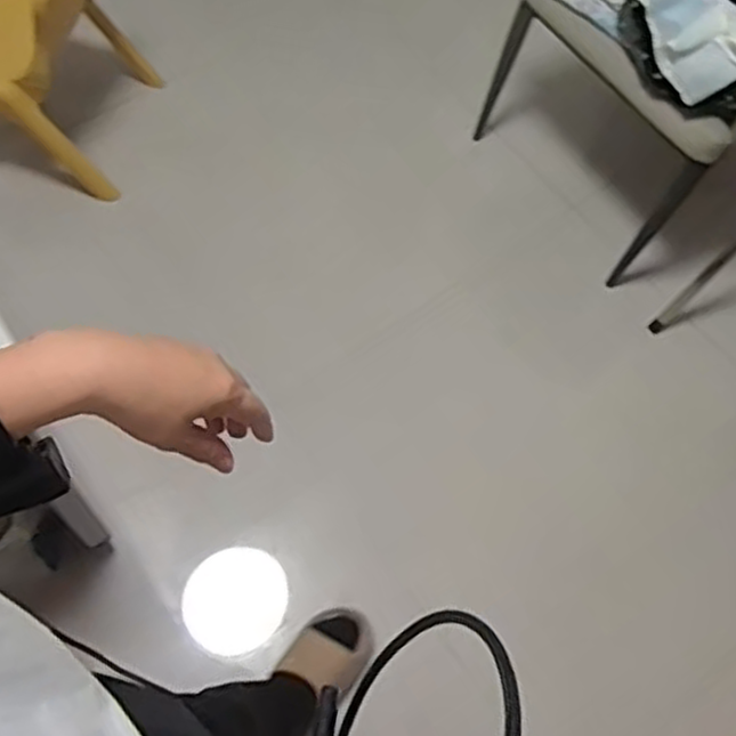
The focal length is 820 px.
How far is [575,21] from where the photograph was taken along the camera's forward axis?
148.5 centimetres

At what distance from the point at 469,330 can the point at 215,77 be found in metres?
0.885

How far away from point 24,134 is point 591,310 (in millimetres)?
1254

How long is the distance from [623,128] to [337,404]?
2.895ft

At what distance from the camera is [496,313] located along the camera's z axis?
1.735 metres

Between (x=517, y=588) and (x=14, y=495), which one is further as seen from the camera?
(x=517, y=588)

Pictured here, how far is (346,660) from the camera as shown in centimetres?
131.3

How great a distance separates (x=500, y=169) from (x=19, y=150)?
108.5 cm

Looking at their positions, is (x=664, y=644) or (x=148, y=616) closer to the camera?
(x=148, y=616)

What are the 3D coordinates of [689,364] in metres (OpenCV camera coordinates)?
(0.651, -0.011, 1.697)

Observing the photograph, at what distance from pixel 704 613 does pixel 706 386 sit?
43.1cm

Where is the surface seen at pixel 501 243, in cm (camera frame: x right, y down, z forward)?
(27.8, -26.2, 170.9)

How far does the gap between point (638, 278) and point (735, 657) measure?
0.737 m

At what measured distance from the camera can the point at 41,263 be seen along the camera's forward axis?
6.724 ft

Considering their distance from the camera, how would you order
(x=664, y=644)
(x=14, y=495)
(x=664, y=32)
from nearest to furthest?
1. (x=14, y=495)
2. (x=664, y=32)
3. (x=664, y=644)

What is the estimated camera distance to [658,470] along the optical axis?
5.629ft

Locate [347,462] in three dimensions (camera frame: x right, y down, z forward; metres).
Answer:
(-0.045, 0.197, 1.770)

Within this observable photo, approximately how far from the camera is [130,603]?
1.434 metres

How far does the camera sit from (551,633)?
172.1 cm

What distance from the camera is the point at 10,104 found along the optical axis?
1.583m

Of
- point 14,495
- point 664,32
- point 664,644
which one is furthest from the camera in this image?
point 664,644

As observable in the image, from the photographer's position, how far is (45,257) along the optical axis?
2.043 m

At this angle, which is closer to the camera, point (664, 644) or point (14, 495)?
point (14, 495)
